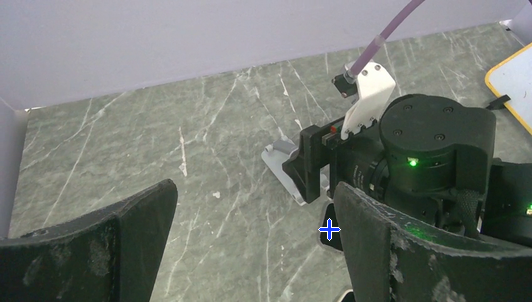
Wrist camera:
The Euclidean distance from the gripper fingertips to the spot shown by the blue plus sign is 31 cm.
